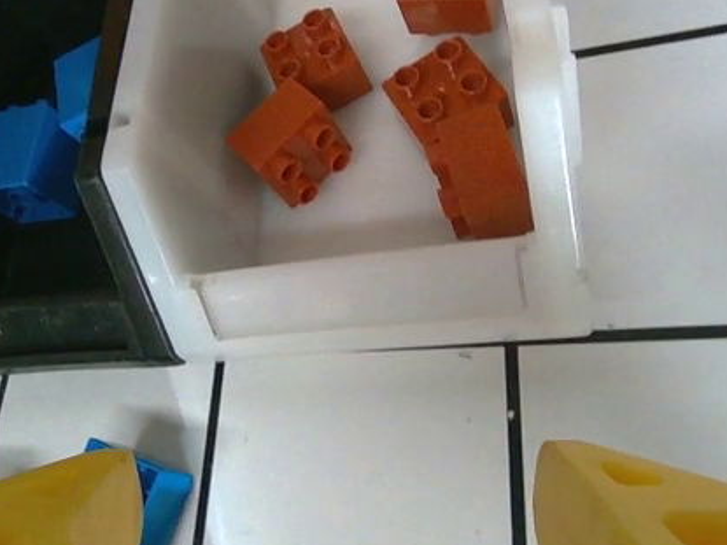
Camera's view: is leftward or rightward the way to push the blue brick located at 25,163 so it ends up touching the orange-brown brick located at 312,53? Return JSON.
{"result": "rightward"}

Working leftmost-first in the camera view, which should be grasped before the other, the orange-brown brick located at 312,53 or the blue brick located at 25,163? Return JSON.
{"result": "the blue brick"}

